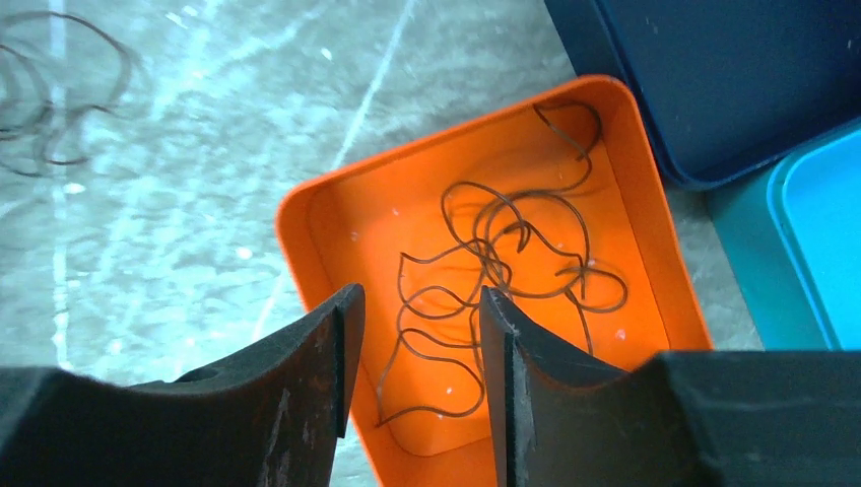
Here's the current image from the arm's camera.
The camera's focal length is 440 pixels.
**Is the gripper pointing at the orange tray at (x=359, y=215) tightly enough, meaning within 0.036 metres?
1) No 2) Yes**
1)

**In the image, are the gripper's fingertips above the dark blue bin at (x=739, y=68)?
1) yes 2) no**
2)

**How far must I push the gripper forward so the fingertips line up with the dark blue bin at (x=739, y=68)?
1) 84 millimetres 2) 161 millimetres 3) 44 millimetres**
2)

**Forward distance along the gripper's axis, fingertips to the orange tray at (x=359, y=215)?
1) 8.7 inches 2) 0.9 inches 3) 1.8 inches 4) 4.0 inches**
4)

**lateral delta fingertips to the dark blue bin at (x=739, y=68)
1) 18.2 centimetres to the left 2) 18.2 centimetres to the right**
2)

